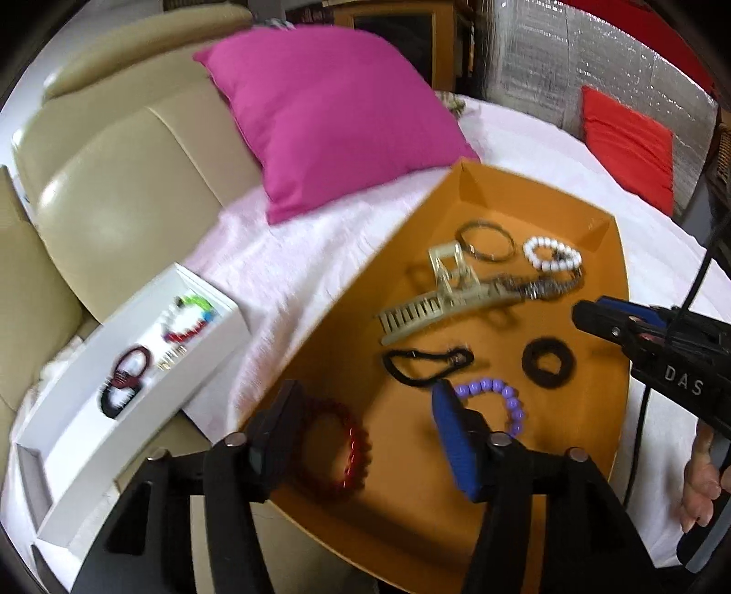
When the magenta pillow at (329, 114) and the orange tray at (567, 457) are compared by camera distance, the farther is the magenta pillow.
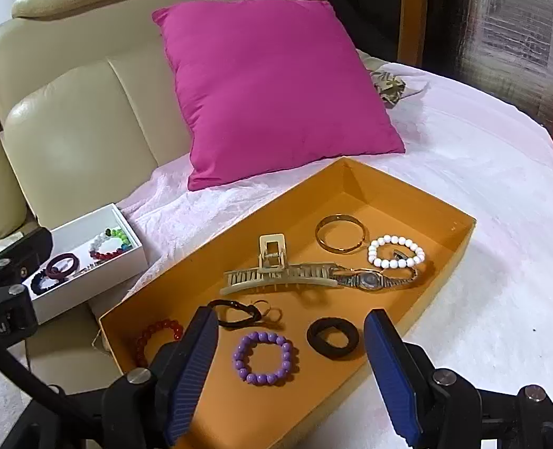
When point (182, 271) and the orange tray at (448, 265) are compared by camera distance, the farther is point (182, 271).
